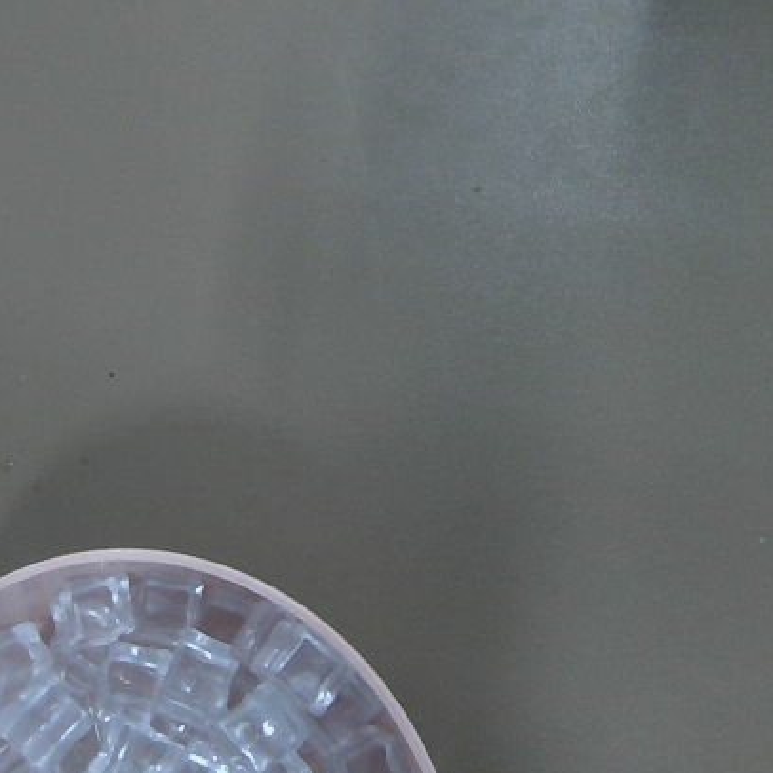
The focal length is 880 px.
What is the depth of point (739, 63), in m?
0.35
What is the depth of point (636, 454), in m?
0.34
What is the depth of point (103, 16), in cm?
41.0
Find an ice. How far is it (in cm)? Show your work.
Location: (296, 655)
Edge pixels: (267, 640), (335, 688)
Apparent size = √((335 - 267)² + (688 - 640)²) = 83 px
True size ≈ 2.7 cm
Distance from the camera = focal length · true size / apparent size = 880 · 2.7 / 83 = 28.6 cm
